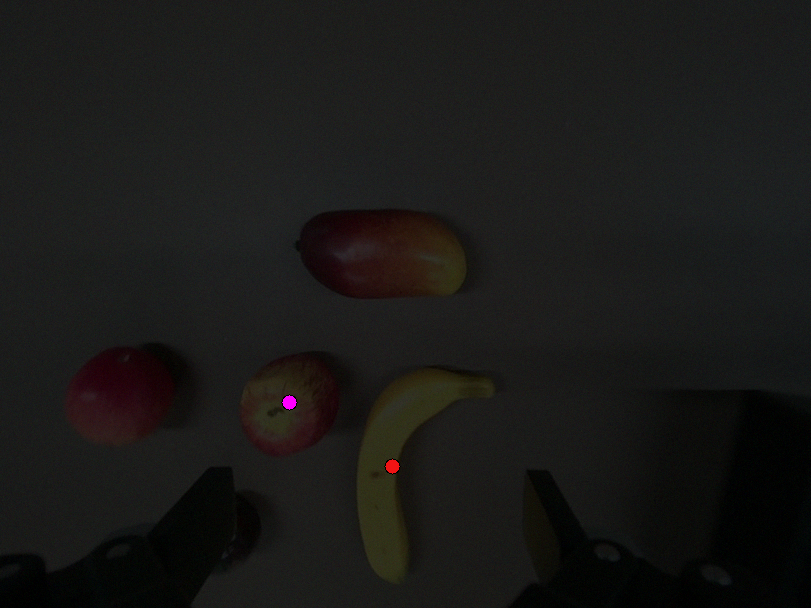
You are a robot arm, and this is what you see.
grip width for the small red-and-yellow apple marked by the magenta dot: 7.6 cm
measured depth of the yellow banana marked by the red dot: 37.1 cm
